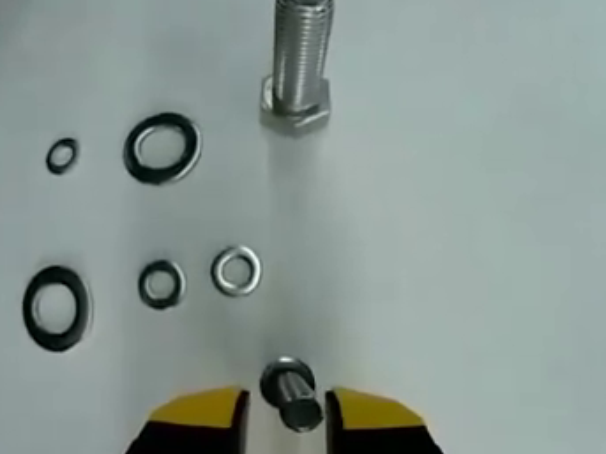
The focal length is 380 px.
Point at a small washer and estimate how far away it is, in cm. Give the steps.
Location: (235, 253)
Edges: (211, 271), (260, 271)
Apparent size = 260 - 211 = 49 px
True size ≈ 1.9 cm
Depth = focal length · true size / apparent size = 380 · 1.9 / 49 = 14.7 cm
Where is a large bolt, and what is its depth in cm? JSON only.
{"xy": [295, 94], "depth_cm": 14.0}
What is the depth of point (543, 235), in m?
0.146
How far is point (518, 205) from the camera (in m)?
0.150
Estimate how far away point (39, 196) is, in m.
0.150
